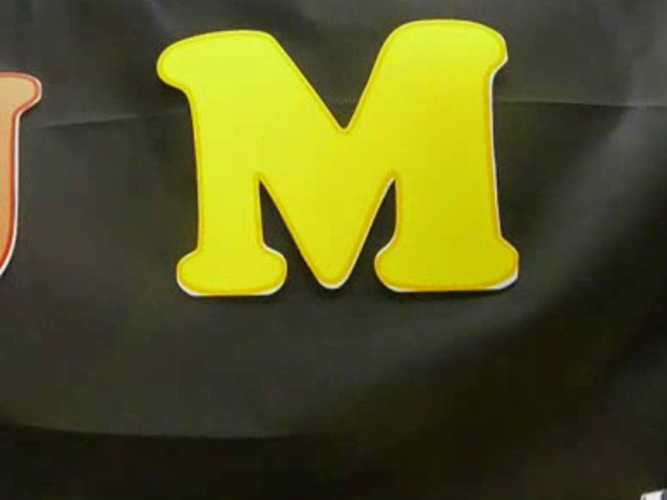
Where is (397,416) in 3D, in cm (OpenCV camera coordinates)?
(7.3, 18.6, 53.5)

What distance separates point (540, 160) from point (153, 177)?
1.296 ft

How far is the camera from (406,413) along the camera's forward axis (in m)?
0.536

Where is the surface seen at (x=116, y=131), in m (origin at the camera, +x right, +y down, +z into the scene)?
(-0.199, -0.130, 0.478)

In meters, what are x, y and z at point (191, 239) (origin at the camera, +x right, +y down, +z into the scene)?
(-0.132, -0.011, 0.501)

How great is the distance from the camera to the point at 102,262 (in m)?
0.478

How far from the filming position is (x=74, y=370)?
47.2 cm

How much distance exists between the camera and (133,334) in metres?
0.488

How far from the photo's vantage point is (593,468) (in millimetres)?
618

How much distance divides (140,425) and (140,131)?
32.6cm

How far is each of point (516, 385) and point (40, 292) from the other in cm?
50.6

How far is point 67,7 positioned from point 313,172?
1.046 feet

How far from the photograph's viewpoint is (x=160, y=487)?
499 mm

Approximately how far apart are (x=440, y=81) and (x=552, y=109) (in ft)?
0.433

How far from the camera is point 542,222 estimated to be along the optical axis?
55.3 cm

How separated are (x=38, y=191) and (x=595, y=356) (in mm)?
635

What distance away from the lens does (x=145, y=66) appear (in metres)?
0.482

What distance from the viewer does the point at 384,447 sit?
0.536 meters
